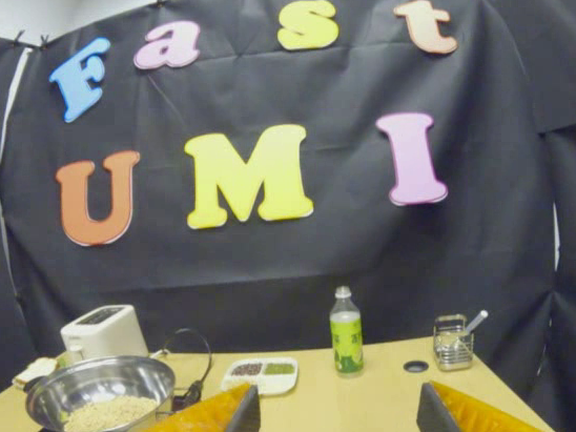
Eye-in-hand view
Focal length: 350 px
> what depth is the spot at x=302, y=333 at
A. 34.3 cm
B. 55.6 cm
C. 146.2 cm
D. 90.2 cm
D
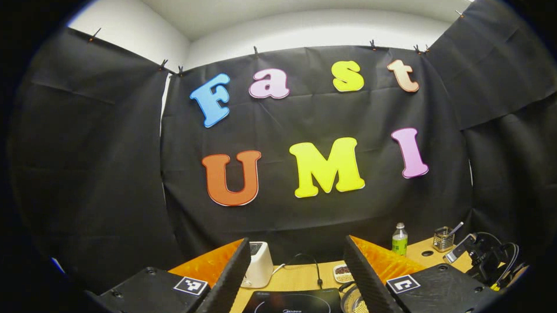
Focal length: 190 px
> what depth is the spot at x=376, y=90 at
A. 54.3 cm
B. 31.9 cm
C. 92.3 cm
C
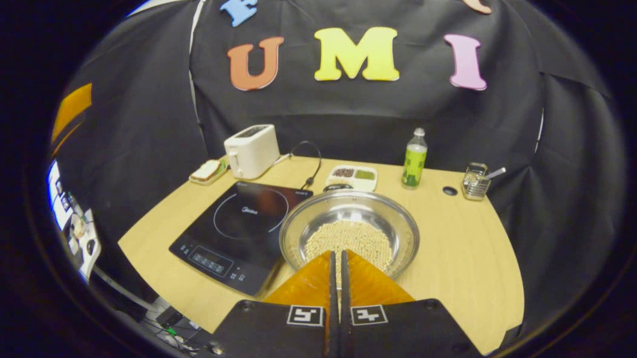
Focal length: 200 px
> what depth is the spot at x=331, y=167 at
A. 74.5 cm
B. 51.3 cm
A
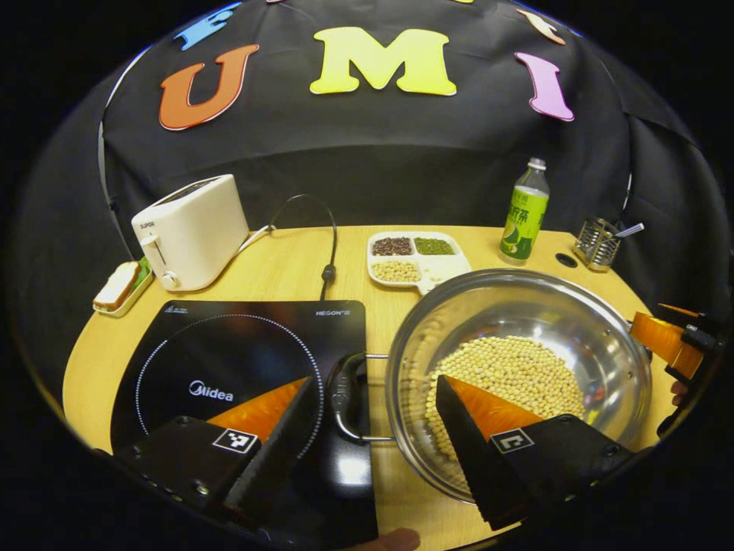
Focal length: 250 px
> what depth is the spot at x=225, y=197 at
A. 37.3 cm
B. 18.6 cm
A
